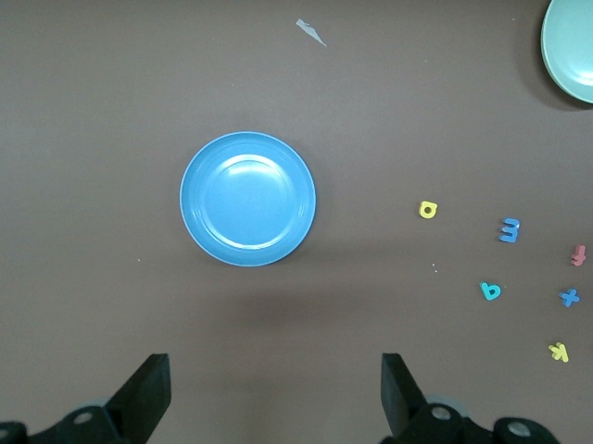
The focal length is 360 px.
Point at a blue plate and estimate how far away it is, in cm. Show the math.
Position in the image: (246, 199)
Edges: (180, 199), (316, 199)
Size in pixels = 316 - 180 = 136 px
Real size ≈ 19.9 cm
Depth = focal length * real size / size in pixels = 360 * 19.9 / 136 = 52.7 cm
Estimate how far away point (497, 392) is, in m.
0.60
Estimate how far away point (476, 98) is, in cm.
53.1
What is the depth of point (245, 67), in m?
0.52
